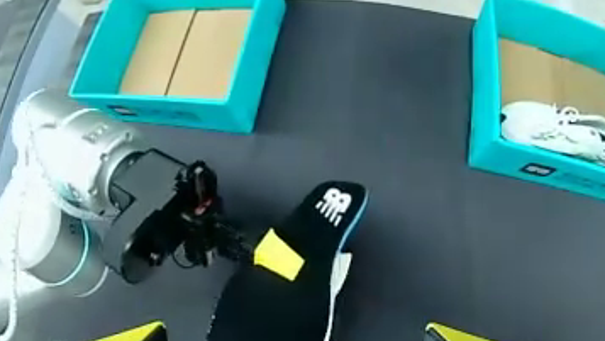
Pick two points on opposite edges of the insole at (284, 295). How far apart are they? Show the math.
True size ~ 7.9 cm
Edges: (232, 279), (327, 308)
Apparent size = sqrt((327 - 232)**2 + (308 - 279)**2) = 99 px
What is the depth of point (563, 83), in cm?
55.4
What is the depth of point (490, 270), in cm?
54.0
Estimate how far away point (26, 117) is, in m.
0.320
